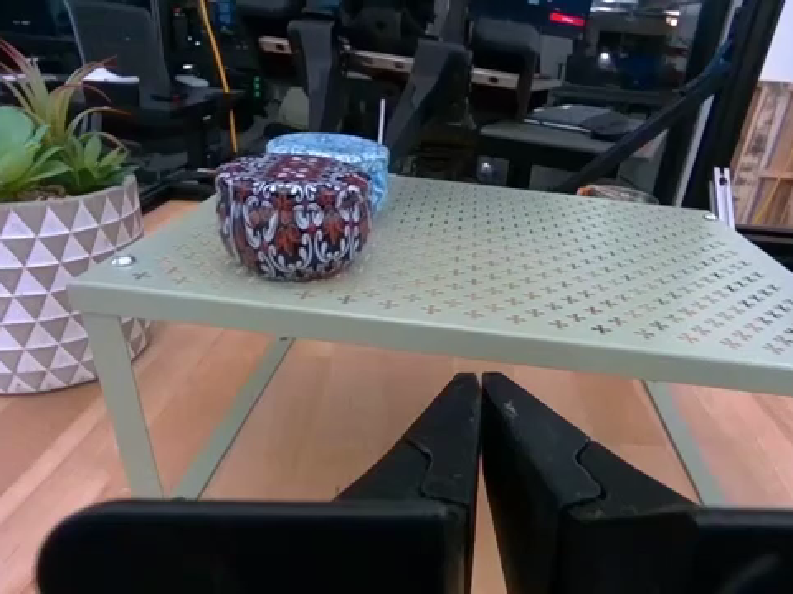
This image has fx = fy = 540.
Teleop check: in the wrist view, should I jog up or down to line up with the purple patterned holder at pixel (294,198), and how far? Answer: up: 26 millimetres
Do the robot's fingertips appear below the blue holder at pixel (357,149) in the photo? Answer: yes
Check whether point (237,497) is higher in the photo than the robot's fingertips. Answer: no
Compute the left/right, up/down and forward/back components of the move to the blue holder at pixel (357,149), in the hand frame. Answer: left: 43 millimetres, then up: 37 millimetres, then forward: 168 millimetres
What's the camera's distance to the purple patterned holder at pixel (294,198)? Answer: 181 millimetres
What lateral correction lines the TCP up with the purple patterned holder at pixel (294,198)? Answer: left: 55 millimetres
